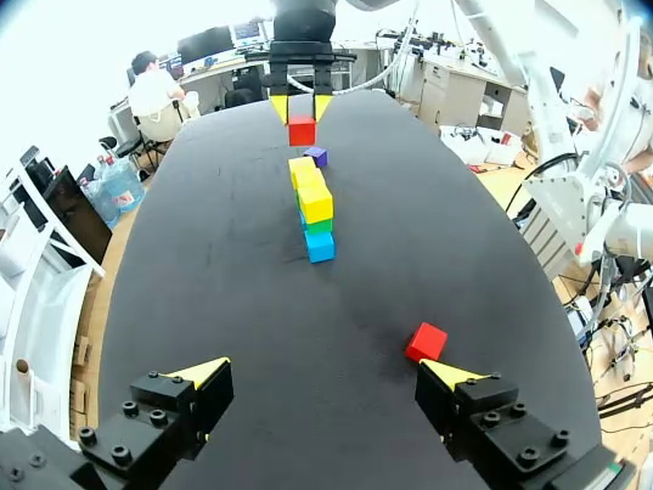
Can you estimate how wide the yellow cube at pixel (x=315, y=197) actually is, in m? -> 0.034
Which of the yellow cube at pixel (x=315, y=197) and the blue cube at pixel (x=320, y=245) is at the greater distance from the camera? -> blue cube
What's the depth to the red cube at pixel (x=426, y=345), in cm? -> 22.7
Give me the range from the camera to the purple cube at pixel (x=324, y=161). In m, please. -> 0.432
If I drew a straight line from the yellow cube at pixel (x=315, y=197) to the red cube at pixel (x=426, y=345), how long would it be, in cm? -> 18.6
